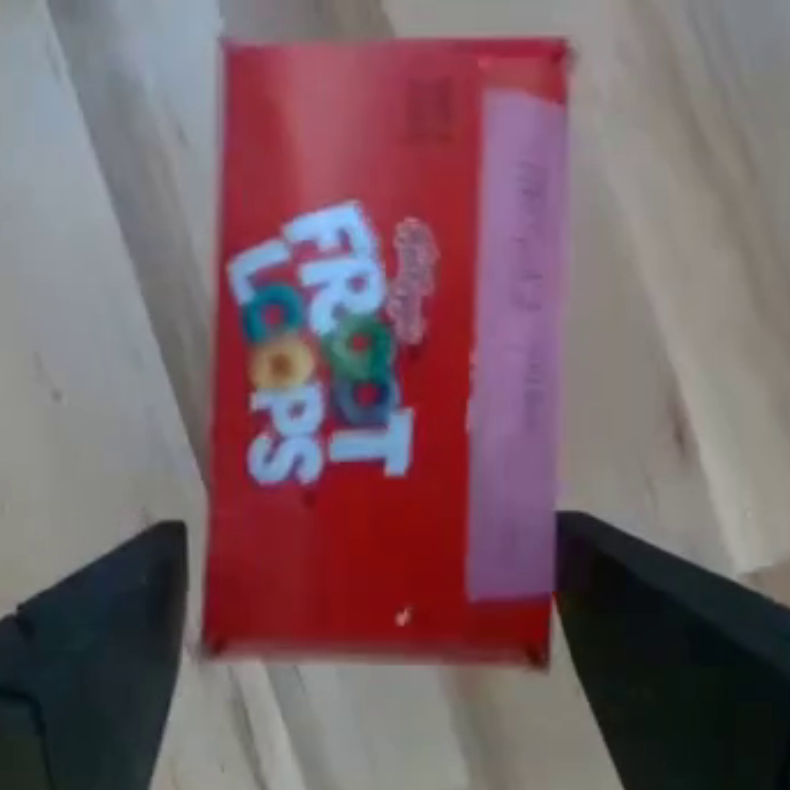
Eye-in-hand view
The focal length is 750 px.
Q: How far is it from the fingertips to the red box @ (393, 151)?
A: about 5.4 centimeters
